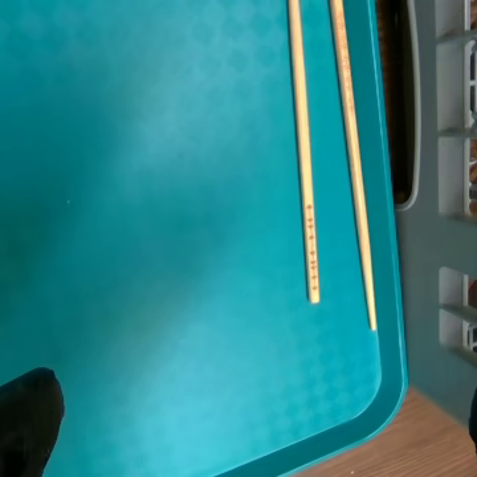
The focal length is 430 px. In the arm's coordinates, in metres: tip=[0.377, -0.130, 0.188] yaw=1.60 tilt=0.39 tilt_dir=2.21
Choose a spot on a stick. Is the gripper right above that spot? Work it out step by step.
Stick: pixel (347, 119)
Where the gripper would land: (168, 225)
Offset right in the picture ≈ 0.120 m
Offset up in the picture ≈ 0.067 m
Picture right, in the arm's axes = (cos(yaw), sin(yaw)) = (cos(1.60), sin(1.60)) = (-0.029, 1.000)
Picture up, in the arm's axes = (-sin(yaw), cos(yaw)) = (-1.000, -0.029)
Move = offset right × picture right + offset up × picture up = 0.120 × (-0.029, 1.000) + 0.067 × (-1.000, -0.029) = (-0.070, 0.118) m
Goal = tip + move = (0.377, -0.130) + (-0.070, 0.118) = (0.307, -0.012) m
Distance to move = √((-0.070)² + 0.118²) = 0.137 m
Lined up (within 0.02 m)? 0.137 ≥ 0.02, so no
